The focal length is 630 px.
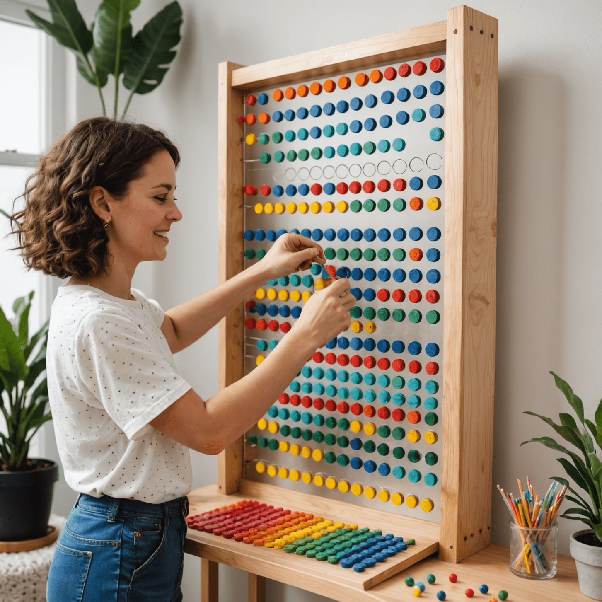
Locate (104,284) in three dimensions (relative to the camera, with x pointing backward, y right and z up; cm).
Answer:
(-131, -41, 4)

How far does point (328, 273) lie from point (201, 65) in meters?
0.95

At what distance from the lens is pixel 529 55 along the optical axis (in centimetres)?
140

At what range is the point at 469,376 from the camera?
1329 millimetres

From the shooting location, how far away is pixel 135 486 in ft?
4.00

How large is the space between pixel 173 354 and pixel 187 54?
1.04 meters

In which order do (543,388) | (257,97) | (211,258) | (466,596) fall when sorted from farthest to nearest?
(211,258)
(257,97)
(543,388)
(466,596)

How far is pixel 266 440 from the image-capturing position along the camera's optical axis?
5.75 feet

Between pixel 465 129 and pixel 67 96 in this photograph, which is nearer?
pixel 465 129

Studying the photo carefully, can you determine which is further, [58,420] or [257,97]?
[257,97]

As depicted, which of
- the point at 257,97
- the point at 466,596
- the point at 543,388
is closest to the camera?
the point at 466,596

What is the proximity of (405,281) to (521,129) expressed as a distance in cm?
43

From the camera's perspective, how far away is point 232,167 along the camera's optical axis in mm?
1767

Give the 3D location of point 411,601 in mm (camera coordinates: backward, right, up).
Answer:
(-1141, 201, -549)

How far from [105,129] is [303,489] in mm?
1056

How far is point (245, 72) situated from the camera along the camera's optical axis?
5.60 feet

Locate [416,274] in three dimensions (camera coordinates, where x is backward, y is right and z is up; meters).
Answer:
(-1.43, 0.26, 0.06)

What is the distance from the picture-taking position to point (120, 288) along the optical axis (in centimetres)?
135

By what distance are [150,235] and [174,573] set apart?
707mm

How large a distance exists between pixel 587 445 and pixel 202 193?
4.67 ft

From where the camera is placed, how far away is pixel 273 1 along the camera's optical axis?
187 centimetres

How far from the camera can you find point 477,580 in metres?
1.24

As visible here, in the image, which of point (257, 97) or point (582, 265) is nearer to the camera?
point (582, 265)
